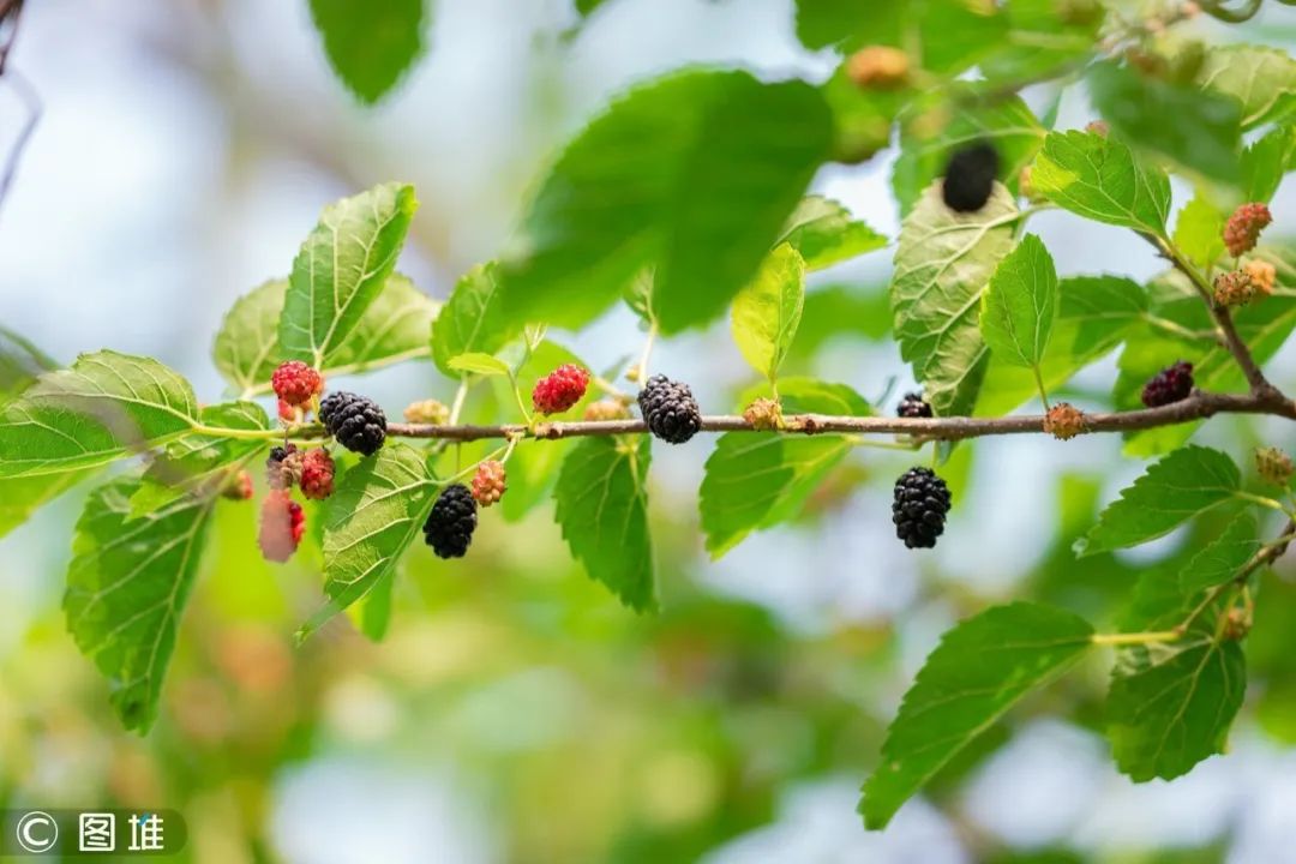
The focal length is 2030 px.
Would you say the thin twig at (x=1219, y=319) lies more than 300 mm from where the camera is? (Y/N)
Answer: Y.
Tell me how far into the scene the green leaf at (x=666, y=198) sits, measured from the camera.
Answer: 323 mm.
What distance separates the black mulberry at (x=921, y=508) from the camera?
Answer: 467 mm.
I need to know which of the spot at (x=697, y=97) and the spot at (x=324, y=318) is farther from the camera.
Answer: The spot at (x=324, y=318).
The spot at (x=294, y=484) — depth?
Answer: 461 mm.
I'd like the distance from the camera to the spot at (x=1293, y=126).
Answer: 457 mm.
